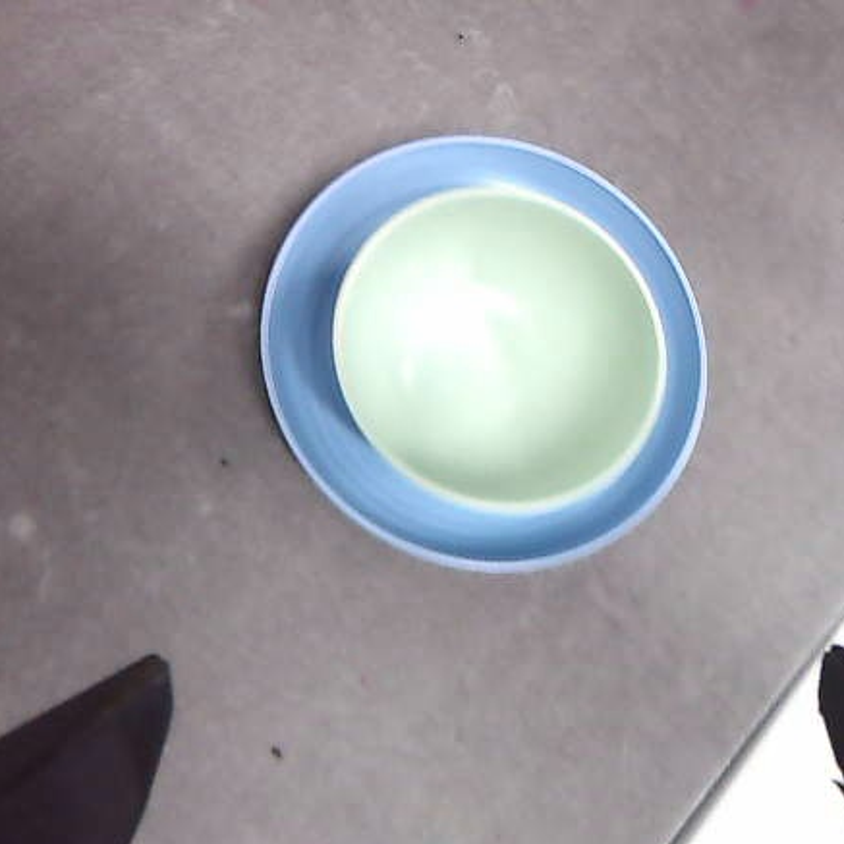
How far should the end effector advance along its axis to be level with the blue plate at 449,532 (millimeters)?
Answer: around 241mm
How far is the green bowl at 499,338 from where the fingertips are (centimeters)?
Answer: around 29.5cm
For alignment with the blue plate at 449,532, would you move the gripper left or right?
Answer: left
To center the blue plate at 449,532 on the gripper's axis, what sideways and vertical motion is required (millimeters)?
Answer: left 23mm, down 90mm
